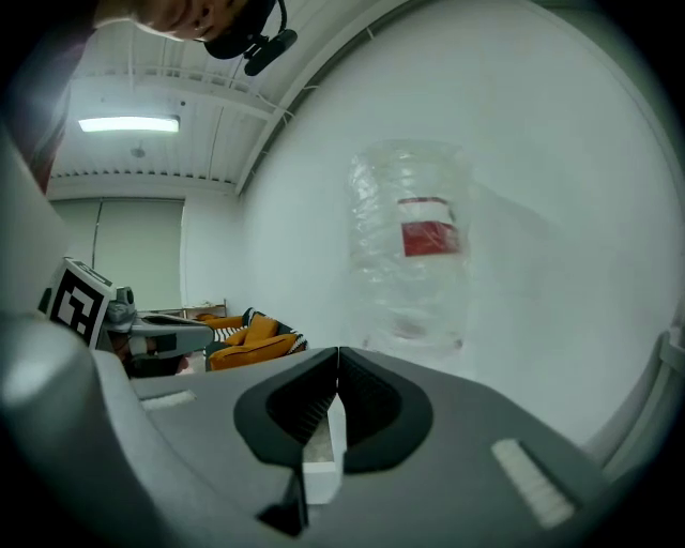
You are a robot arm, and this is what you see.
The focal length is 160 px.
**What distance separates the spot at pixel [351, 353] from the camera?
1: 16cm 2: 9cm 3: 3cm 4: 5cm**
2

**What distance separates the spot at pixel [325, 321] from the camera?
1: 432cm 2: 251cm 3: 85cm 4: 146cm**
3

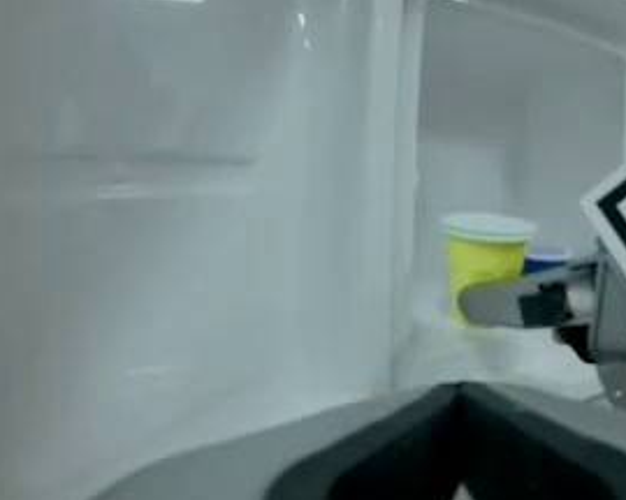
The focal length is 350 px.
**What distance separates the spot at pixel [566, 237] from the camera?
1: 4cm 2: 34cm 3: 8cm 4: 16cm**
2

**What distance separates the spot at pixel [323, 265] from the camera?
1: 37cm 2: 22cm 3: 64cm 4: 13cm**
2

